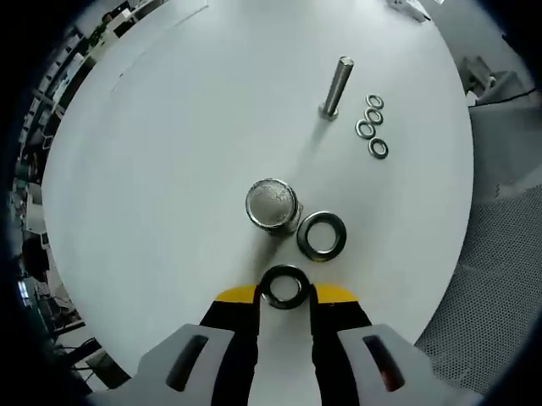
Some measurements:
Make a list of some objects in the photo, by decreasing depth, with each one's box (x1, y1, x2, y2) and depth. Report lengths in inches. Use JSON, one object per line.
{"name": "small metal washer", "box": [366, 94, 384, 109], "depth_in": 5.2}
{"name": "small metal washer", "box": [356, 119, 376, 140], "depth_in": 5.1}
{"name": "silver metal cylinder", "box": [319, 57, 354, 121], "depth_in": 4.9}
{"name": "small metal washer", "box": [296, 211, 346, 262], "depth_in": 4.9}
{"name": "silver metal cylinder", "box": [246, 178, 302, 234], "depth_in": 2.4}

